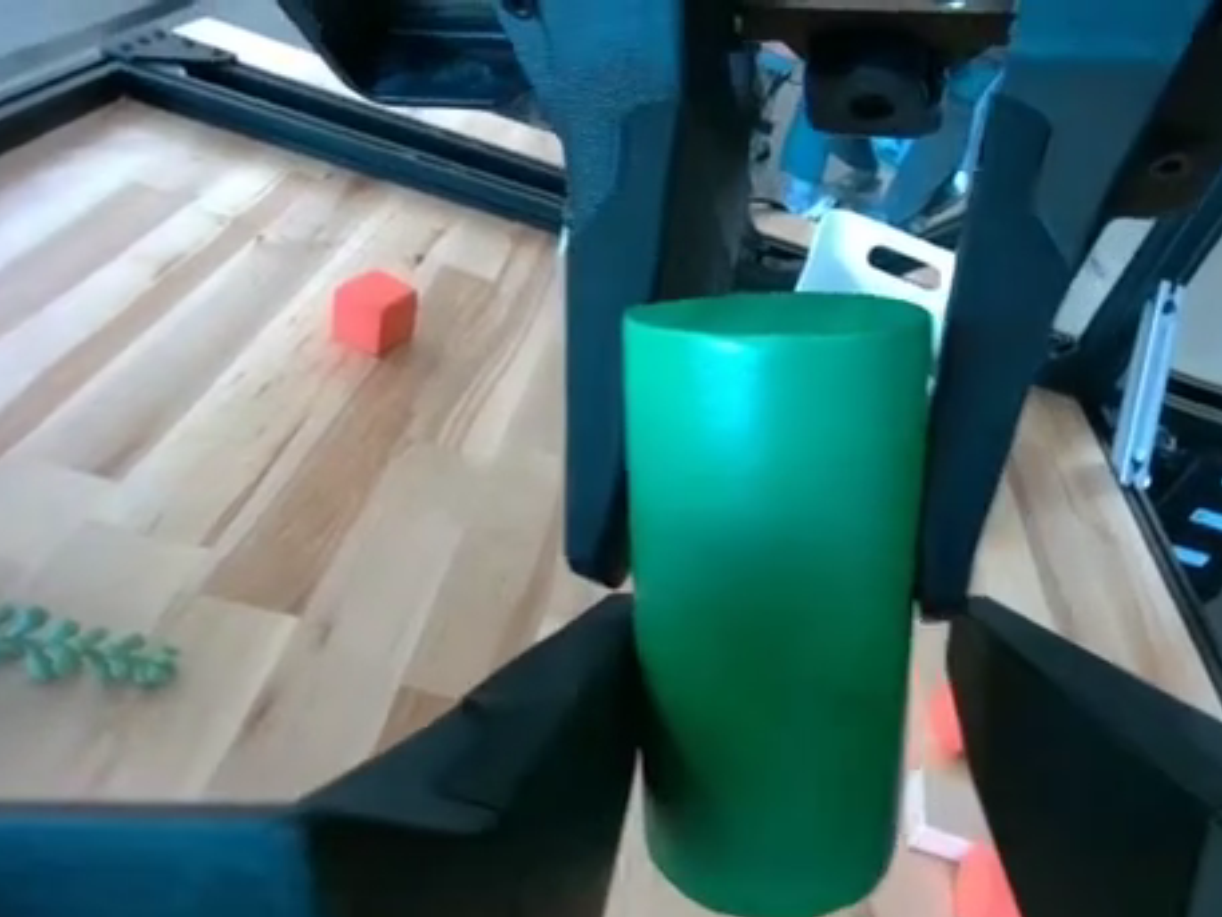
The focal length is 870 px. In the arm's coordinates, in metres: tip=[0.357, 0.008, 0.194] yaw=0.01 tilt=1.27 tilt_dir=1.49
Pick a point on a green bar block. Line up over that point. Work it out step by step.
Green bar block: at (776, 378)
Where the gripper would land: (812, 640)
Gap right in the image: about -0.019 m
Gap up in the image: about -0.012 m, ignoring height (the point only appears above the landing spot because of the viewpoint)
Image right, in the arm's axes = (cos(yaw), sin(yaw)) = (cos(0.01), sin(0.01)) = (1.000, 0.010)
Image up, in the arm's axes = (-sin(yaw), cos(yaw)) = (-0.010, 1.000)
Move = gap right * image right + gap up * image up = -0.019 * (1.000, 0.010) + (-0.012) * (-0.010, 1.000) = (-0.019, -0.012) m
New position = tip + move = (0.357, 0.008) + (-0.019, -0.012) = (0.338, -0.004) m
Distance to move = sqrt((-0.019)^2 + (-0.012)^2) = 0.022 m
Already lined up (within 0.02 m)? 0.022 >= 0.02, so no
